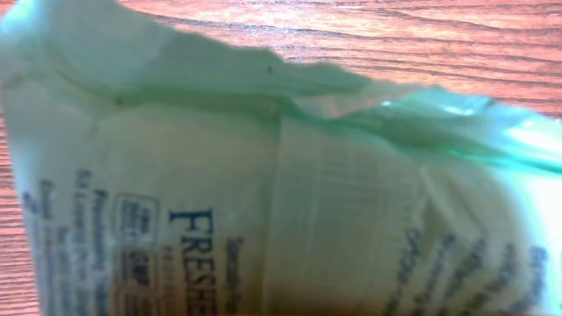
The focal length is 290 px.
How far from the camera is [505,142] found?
0.531 feet

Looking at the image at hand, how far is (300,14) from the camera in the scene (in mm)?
135

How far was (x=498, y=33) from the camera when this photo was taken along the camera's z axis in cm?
15.1

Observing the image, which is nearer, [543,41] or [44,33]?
[44,33]

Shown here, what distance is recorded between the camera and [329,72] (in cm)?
14.2

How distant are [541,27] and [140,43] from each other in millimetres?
207

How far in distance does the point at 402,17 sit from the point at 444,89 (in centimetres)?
4.5

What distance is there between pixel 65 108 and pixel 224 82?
0.072 m

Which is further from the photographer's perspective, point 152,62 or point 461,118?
point 461,118

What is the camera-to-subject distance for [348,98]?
0.478 feet

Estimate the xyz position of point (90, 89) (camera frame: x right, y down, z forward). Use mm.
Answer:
(-88, -31, 129)

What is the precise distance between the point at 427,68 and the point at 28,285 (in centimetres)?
23.2

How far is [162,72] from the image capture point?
0.434 ft

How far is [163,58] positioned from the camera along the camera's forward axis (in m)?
0.131

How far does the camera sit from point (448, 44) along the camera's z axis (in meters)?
0.148

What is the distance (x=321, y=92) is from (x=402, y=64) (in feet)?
0.147

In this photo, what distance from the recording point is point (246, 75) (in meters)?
0.138

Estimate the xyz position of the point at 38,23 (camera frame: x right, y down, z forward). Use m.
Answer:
(-0.104, -0.058, 0.121)

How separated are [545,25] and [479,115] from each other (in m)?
0.058

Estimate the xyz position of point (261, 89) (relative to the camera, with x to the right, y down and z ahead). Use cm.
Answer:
(-1.0, -3.4, 14.0)
